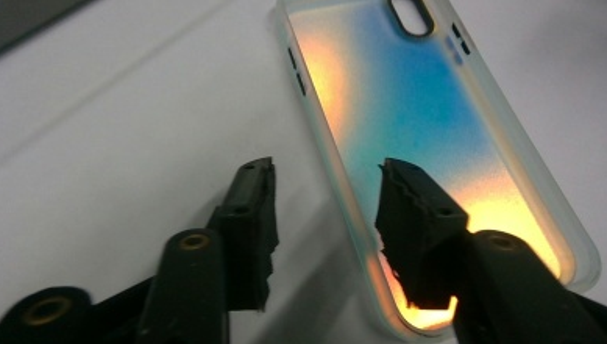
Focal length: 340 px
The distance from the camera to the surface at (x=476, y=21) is 16.1 cm.
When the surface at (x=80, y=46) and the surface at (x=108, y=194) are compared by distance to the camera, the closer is the surface at (x=108, y=194).
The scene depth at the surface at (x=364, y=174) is 12.4 cm.
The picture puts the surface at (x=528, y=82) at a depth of 14.9 cm.
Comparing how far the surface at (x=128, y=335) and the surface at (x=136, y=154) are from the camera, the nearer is the surface at (x=128, y=335).
